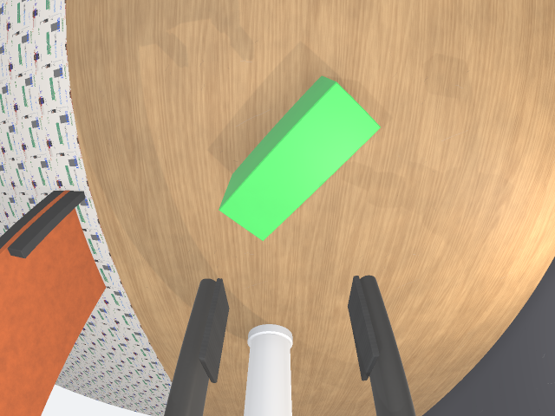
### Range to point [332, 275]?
about 44.6 cm

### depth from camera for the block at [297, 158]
about 25.2 cm

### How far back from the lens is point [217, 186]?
about 36.9 cm

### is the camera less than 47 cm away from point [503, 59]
yes

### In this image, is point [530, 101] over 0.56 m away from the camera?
no

